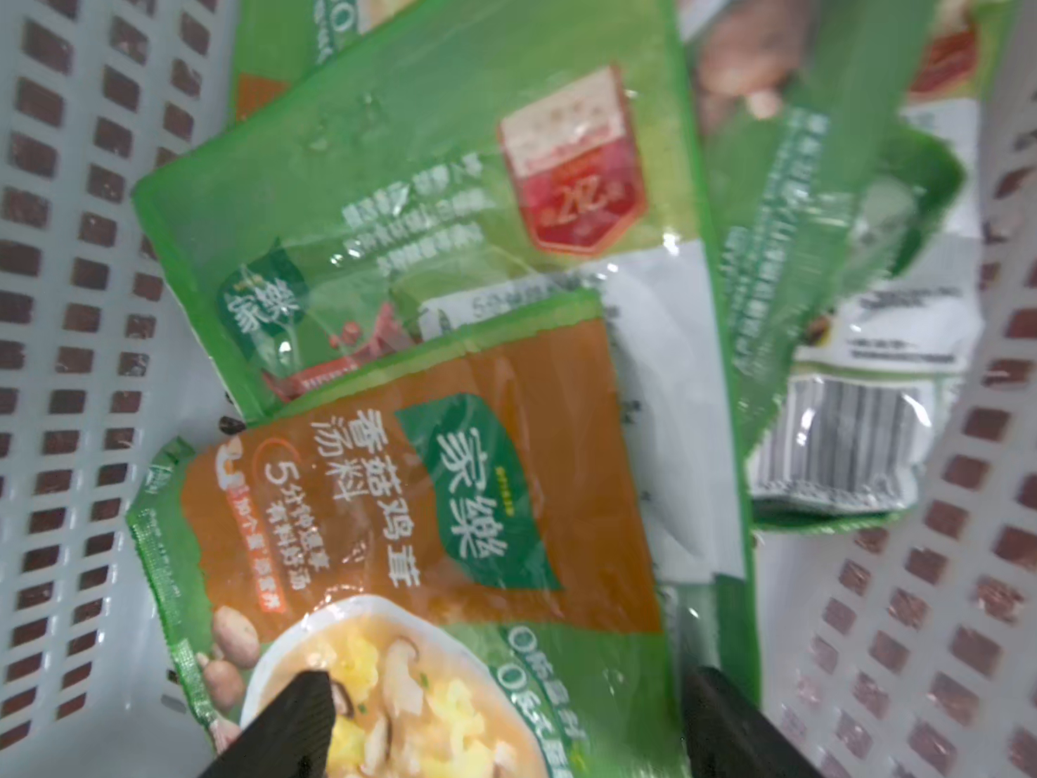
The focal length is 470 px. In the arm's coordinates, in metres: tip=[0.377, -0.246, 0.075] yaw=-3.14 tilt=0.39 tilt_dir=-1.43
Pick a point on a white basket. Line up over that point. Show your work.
White basket: at (25, 734)
Spot straight below the gripper: (508, 652)
Offset right in the picture ≈ -0.142 m
Offset up in the picture ≈ -0.039 m
Picture right, in the arm's axes = (cos(yaw), sin(yaw)) = (cos(-3.14), sin(-3.14)) = (-1.000, -0.002)
Picture up, in the arm's axes = (-sin(yaw), cos(yaw)) = (0.002, -1.000)
Move = offset right × picture right + offset up × picture up = -0.142 × (-1.000, -0.002) + (-0.039) × (0.002, -1.000) = (0.142, 0.039) m
New position = tip + move = (0.377, -0.246) + (0.142, 0.039) = (0.519, -0.207) m
Length of the move = √(0.142² + 0.039²) = 0.147 m
Lined up already (within 0.02 m)? 0.147 ≥ 0.02, so no
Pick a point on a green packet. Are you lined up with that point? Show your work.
Green packet: at (405, 540)
Spot straight below the gripper: (508, 652)
Offset right in the picture ≈ -0.025 m
Offset up in the picture ≈ 0.022 m
Picture right, in the arm's axes = (cos(yaw), sin(yaw)) = (cos(-3.14), sin(-3.14)) = (-1.000, -0.002)
Picture up, in the arm's axes = (-sin(yaw), cos(yaw)) = (0.002, -1.000)
Move = offset right × picture right + offset up × picture up = -0.025 × (-1.000, -0.002) + 0.022 × (0.002, -1.000) = (0.025, -0.022) m
New position = tip + move = (0.377, -0.246) + (0.025, -0.022) = (0.402, -0.268) m
Length of the move = √(0.025² + (-0.022)²) = 0.033 m
Lined up (within 0.02 m)? 0.033 ≥ 0.02, so no
